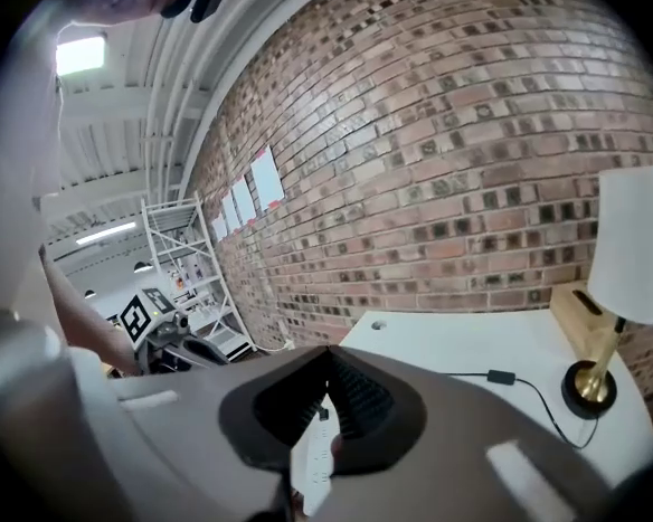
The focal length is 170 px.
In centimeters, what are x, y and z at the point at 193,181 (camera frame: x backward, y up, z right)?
(-165.1, 97.2, -161.5)

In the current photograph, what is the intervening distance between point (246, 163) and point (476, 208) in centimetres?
115.4

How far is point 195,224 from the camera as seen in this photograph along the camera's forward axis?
207.0 centimetres

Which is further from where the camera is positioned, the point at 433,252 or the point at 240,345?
the point at 240,345

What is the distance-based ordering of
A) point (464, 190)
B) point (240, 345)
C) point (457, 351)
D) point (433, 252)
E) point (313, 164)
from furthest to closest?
point (240, 345)
point (313, 164)
point (433, 252)
point (464, 190)
point (457, 351)

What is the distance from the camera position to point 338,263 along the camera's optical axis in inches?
28.44

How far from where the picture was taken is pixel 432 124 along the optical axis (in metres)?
0.362

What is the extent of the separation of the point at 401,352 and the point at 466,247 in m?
0.361

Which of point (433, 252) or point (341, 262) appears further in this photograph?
point (341, 262)

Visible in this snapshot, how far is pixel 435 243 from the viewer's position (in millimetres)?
468

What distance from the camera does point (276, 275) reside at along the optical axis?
104.7 cm

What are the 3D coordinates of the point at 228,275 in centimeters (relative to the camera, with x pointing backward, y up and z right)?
(-165.0, -15.2, -103.8)

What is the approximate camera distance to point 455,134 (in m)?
0.336

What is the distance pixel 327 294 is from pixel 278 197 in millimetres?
550

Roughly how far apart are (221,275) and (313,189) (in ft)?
5.204

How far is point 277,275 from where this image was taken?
1.042 meters

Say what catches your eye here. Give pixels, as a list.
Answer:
- lamp (633, 248)

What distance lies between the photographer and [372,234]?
0.588 metres
